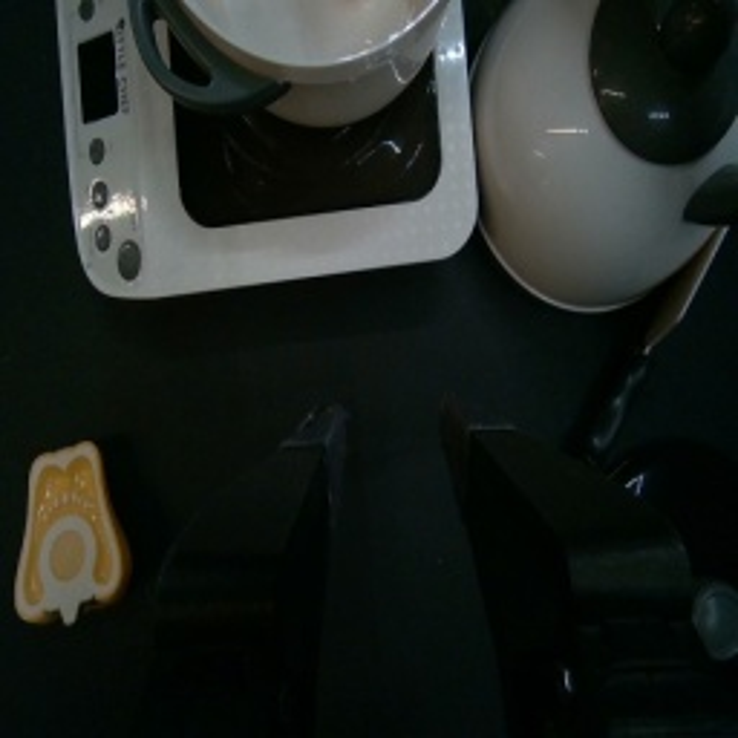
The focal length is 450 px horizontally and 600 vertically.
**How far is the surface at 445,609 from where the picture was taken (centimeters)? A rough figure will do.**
22 centimeters

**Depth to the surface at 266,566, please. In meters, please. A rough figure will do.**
0.07 meters

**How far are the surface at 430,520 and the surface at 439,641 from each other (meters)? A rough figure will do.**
0.04 meters

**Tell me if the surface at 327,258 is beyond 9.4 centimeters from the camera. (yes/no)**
Yes

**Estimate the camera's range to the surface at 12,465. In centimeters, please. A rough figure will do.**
22 centimeters

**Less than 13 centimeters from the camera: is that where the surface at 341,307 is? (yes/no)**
No

